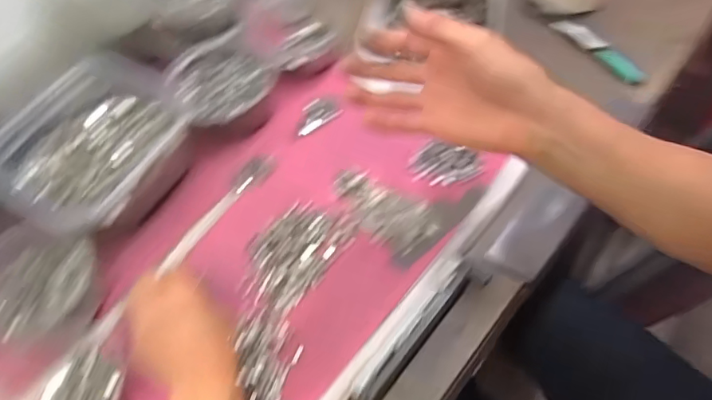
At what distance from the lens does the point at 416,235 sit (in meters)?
0.496

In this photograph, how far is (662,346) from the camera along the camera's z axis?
1.847 ft

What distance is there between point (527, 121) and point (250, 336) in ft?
0.979

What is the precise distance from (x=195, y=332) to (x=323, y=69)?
33.9cm

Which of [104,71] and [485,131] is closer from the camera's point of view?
[485,131]

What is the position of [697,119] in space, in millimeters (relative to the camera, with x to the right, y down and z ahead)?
(922, -215, 1334)

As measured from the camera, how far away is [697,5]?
1.980 ft

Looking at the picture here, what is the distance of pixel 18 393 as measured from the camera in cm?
46.7

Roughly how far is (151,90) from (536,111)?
0.419 m

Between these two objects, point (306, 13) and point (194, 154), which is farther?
point (306, 13)

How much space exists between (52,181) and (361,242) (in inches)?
12.44

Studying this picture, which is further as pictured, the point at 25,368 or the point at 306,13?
the point at 306,13

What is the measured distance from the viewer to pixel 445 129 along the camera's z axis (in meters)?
0.358

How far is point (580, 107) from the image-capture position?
341 mm

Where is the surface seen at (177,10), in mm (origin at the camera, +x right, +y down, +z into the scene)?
(-196, -209, 601)

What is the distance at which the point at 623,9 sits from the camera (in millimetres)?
618

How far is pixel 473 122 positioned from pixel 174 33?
0.417 m

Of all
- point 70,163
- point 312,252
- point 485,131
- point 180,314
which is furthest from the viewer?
point 70,163

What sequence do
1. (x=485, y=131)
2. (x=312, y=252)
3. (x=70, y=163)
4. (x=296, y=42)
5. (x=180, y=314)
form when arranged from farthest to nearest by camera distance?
(x=296, y=42) → (x=70, y=163) → (x=312, y=252) → (x=180, y=314) → (x=485, y=131)

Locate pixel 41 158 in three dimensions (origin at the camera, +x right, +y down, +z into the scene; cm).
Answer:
(-32.1, -4.1, 56.1)

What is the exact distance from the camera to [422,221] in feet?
1.646

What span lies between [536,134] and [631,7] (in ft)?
1.336

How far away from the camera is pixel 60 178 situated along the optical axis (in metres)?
0.545
